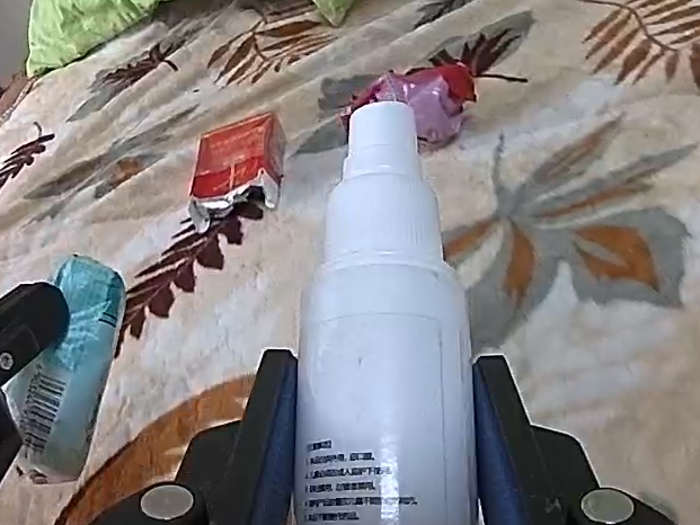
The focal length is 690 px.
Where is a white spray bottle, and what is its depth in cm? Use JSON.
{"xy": [386, 381], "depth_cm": 10.4}
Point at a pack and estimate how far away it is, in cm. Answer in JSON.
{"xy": [236, 165], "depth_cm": 42.9}
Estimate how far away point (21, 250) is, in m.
0.480
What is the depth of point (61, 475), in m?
0.188
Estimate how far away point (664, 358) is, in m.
0.238
